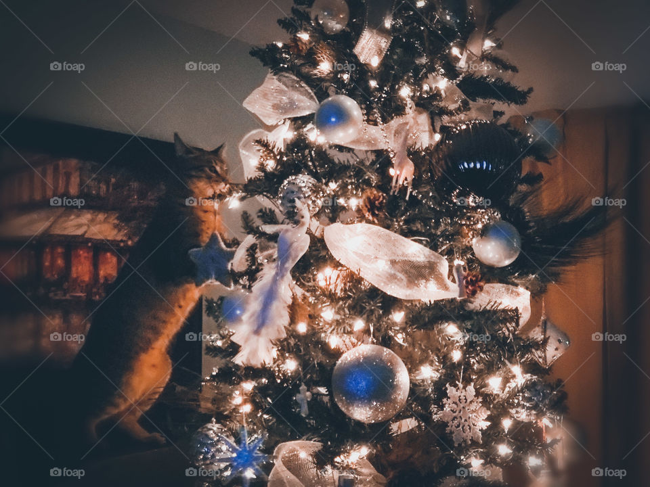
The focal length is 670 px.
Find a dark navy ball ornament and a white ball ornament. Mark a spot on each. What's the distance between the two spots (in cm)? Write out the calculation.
Dark navy ball ornament: at (481, 159), depth ≈ 83.4 cm
White ball ornament: at (497, 245), depth ≈ 86.4 cm
Offset in the image plane ≈ 11.1 cm
Depth offset = 86.4 − 83.4 = 3.0 cm
Distance = √(offset in the image plane² + depth offset²) = √(11.1² + 3.0²) = 11.5 cm
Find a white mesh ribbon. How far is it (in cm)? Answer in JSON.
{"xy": [391, 261], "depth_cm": 84.2}
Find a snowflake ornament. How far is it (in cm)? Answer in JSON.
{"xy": [464, 414], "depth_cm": 87.5}
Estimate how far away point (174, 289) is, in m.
1.216
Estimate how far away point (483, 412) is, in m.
0.882
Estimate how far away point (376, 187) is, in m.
0.927
